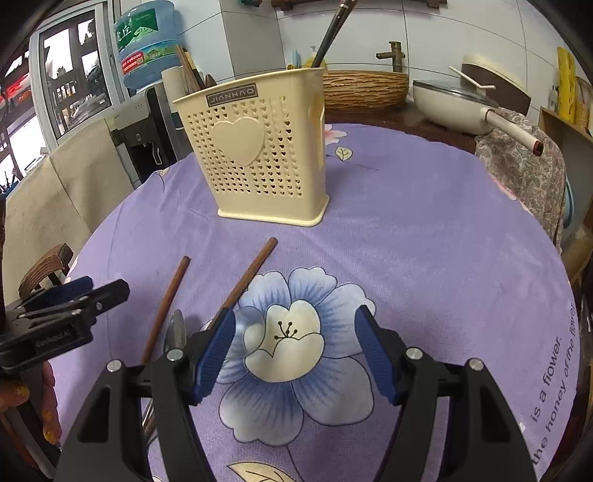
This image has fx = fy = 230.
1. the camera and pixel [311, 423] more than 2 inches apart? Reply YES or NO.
YES
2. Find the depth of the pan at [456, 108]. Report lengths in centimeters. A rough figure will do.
roughly 38 centimeters
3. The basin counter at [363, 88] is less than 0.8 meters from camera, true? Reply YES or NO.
YES
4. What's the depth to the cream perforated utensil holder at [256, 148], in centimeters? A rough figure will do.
roughly 19 centimeters
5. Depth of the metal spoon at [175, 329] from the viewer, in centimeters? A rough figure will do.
roughly 14 centimeters
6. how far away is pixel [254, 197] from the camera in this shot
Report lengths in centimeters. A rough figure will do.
roughly 24 centimeters
